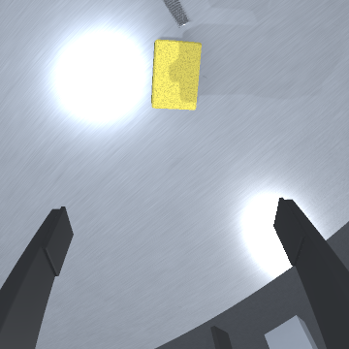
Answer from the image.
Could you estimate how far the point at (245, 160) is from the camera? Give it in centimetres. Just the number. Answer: 45.2
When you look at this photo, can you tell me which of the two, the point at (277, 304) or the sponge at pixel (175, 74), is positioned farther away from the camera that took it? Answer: point at (277, 304)
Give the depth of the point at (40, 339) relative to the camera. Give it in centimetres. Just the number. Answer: 63.1
